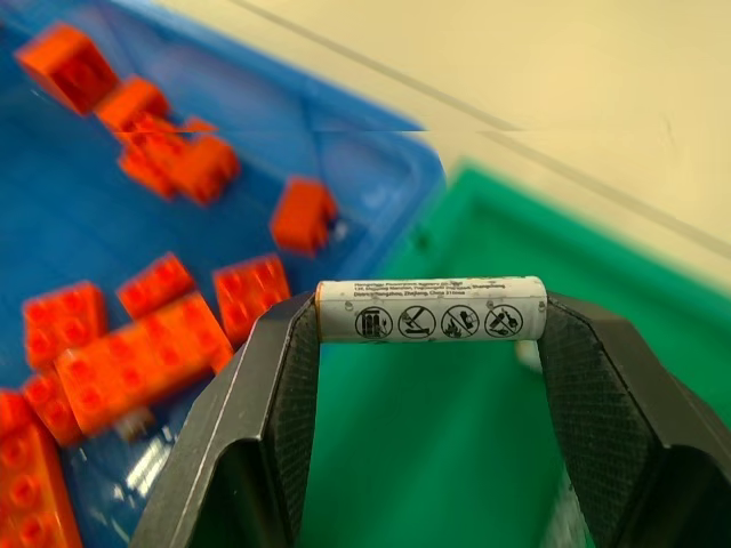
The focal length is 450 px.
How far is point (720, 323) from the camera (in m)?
0.140
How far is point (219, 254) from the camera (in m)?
0.214
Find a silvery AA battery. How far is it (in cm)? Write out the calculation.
Position in the image: (468, 308)
Endpoints: (318, 312), (546, 308)
Size in pixels = √((546 - 318)² + (312 - 308)²) = 228 px
Physical size ≈ 4.7 cm
Depth = focal length × physical size / size in pixels = 450 × 4.7 / 228 = 9.3 cm
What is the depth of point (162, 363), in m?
0.178
